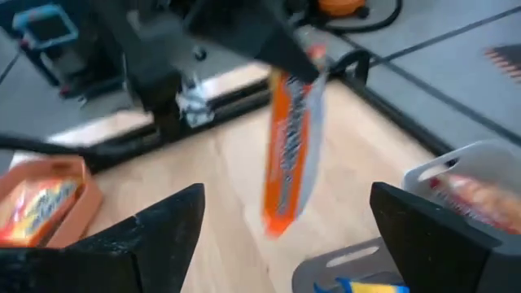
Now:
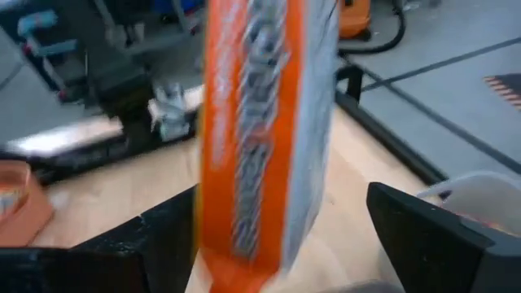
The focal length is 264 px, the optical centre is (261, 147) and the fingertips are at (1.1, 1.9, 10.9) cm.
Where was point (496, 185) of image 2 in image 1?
[497, 153]
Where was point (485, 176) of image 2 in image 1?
[487, 144]
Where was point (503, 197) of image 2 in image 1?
[504, 160]
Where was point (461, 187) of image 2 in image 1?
[468, 154]
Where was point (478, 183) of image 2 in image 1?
[482, 150]
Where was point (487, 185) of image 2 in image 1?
[490, 153]
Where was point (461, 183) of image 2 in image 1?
[467, 151]
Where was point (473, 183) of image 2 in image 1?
[478, 150]
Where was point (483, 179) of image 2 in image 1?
[486, 147]
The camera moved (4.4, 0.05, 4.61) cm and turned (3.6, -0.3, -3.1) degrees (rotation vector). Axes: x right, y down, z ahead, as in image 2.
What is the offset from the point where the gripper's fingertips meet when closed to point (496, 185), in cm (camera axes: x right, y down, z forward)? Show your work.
In image 1: (497, 153)
Lens distortion: small
Corrected for the turn = (497, 153) rotated by (-3.6, 0.3, 3.1) degrees = (500, 183)
Shift in x = 500 - 496 = 4 px, too small to triangulate
Depth ≈ 25.3 cm
Right of the camera ≈ 22.8 cm
Down from the camera ≈ 3.7 cm
Offset = (right, down, depth) - fingertips = (22.8, 3.7, 25.3) - (1.1, 1.9, 10.9) = (21.7, 1.8, 14.4) cm
Would closing now pinch that exact spot? no
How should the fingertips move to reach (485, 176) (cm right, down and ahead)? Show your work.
In image 1: (487, 144)
Lens distortion: small
Corrected for the turn = (487, 144) rotated by (-3.6, 0.3, 3.1) degrees = (489, 173)
Shift in x = 489 - 485 = 4 px, too small to triangulate
Depth ≈ 25.5 cm
Right of the camera ≈ 22.0 cm
Down from the camera ≈ 2.8 cm
Offset = (right, down, depth) - fingertips = (22.0, 2.8, 25.5) - (1.1, 1.9, 10.9) = (20.9, 0.9, 14.6) cm
Would closing now pinch that exact spot? no
